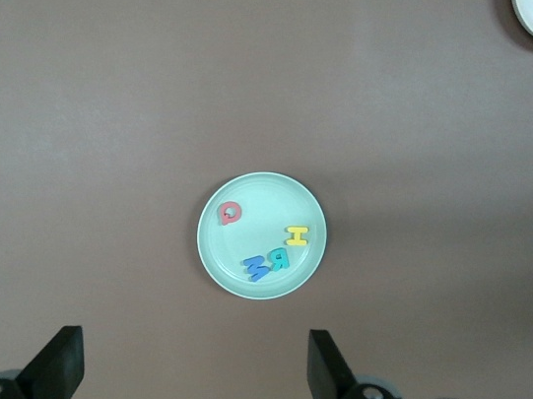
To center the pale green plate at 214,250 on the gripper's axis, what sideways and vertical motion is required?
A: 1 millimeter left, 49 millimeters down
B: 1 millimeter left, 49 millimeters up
A: 1 millimeter left, 49 millimeters down
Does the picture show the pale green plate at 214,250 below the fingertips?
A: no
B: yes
A: no
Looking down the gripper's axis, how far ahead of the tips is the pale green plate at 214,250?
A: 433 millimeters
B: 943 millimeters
A: 433 millimeters
